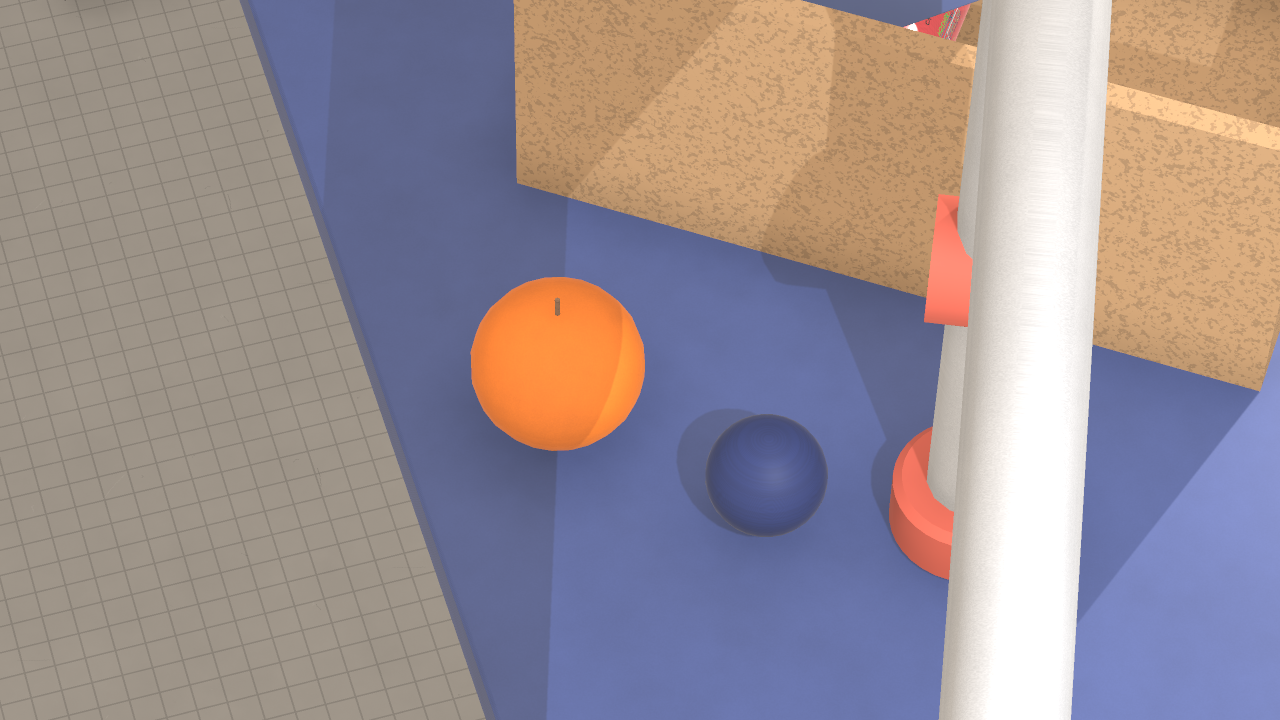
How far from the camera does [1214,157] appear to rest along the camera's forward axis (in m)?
1.80

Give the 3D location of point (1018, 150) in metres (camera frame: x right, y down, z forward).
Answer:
(0.132, -0.073, 1.396)

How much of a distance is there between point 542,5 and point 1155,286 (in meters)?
0.32

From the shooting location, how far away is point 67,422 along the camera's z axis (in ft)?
9.37

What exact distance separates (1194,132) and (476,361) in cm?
34.6

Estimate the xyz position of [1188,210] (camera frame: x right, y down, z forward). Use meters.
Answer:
(0.252, -0.069, 1.831)

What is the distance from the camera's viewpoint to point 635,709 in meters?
1.80

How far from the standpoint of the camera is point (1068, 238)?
1380 mm

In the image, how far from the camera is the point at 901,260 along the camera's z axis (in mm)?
1928

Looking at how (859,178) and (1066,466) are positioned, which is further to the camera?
(859,178)

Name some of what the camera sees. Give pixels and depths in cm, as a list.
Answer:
- ball [766,475]: 181.3 cm

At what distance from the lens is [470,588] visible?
1.83m

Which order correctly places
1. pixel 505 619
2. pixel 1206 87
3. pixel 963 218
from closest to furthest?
1. pixel 963 218
2. pixel 505 619
3. pixel 1206 87

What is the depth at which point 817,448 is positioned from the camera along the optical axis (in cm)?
183.1

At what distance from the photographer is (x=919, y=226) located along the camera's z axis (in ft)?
6.25

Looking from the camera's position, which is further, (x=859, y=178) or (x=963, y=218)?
(x=859, y=178)

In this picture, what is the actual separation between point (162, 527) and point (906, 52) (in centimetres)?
111.5

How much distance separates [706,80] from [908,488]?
21.6 cm
